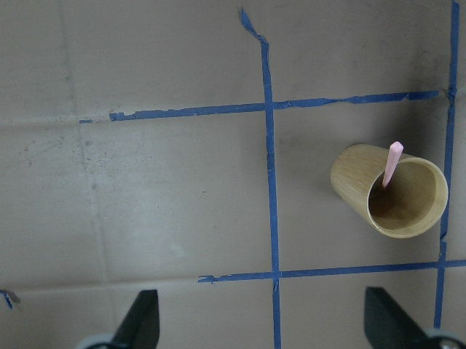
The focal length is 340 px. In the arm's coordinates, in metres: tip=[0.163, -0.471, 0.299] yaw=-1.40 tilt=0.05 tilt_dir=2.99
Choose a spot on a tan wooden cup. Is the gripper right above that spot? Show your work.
Tan wooden cup: pixel (402, 211)
Going straight down, the gripper lands at: (247, 186)
Error right in the image ≈ 0.175 m
Error up in the image ≈ -0.017 m
Image right, in the arm's axes = (cos(yaw), sin(yaw)) = (cos(-1.40), sin(-1.40)) = (0.170, -0.985)
Image up, in the arm's axes = (-sin(yaw), cos(yaw)) = (0.985, 0.170)
Move = error right × image right + error up × image up = 0.175 × (0.170, -0.985) + (-0.017) × (0.985, 0.170) = (0.013, -0.175) m
Target = tip + move = (0.163, -0.471) + (0.013, -0.175) = (0.176, -0.646) m
Length of the move = √(0.013² + (-0.175)²) = 0.175 m
Lined up (within 0.02 m)? 0.175 ≥ 0.02, so no
